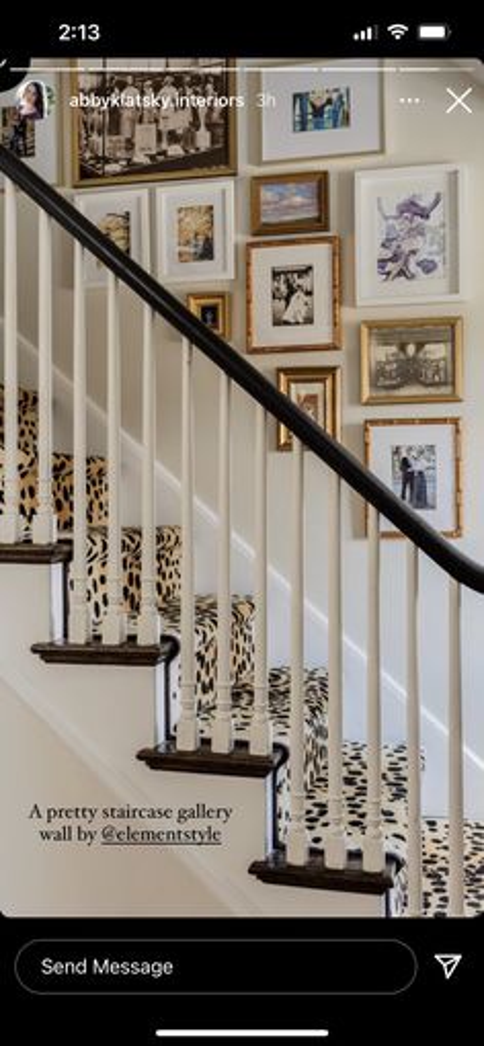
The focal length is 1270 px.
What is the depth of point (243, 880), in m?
2.738
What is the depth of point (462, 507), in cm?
382.4
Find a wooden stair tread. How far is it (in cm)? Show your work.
Location: (214, 759)
Edge pixels: (138, 757), (284, 761)
Span in pixels = sqrt((284 - 138)^2 + (761 - 757)^2) = 146 px
Real span: about 31.7 cm
Depth = focal length * real span / span in pixels = 1270 * 31.7 / 146 = 275.7 cm
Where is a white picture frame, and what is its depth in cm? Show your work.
Location: (409, 234)
Edge pixels: (405, 302), (415, 167)
Span in pixels = sqrt((415 - 405)^2 + (302 - 167)^2) = 135 px
Real span: about 41.5 cm
Depth = focal length * real span / span in pixels = 1270 * 41.5 / 135 = 390.4 cm
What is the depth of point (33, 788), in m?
2.808
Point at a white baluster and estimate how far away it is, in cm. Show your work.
Location: (296, 675)
Edge pixels: (296, 441), (300, 864)
Span in pixels = sqrt((300 - 296)^2 + (864 - 441)^2) = 423 px
Real span: about 91.4 cm
Depth = focal length * real span / span in pixels = 1270 * 91.4 / 423 = 274.4 cm
